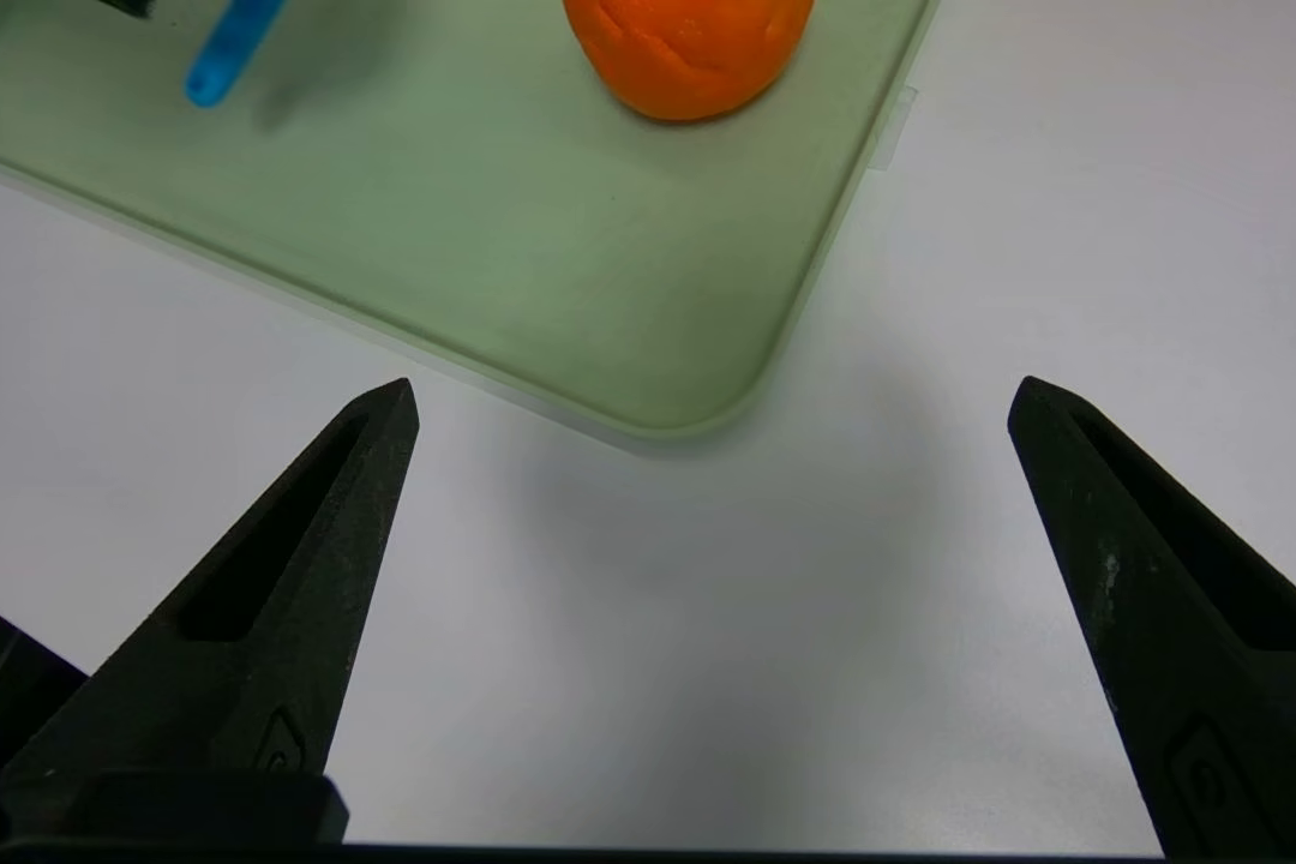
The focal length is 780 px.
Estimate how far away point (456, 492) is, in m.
0.245
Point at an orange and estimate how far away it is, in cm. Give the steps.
Pixel: (688, 55)
Edges: (589, 60), (787, 60)
Apparent size = 787 - 589 = 198 px
Actual size ≈ 5.8 cm
Depth = focal length * actual size / apparent size = 780 * 5.8 / 198 = 22.8 cm
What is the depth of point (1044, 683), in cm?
19.9
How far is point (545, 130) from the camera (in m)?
0.268
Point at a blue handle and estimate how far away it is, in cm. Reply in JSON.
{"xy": [234, 40], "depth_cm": 25.9}
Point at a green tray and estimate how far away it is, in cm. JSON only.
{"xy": [421, 175], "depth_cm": 27.4}
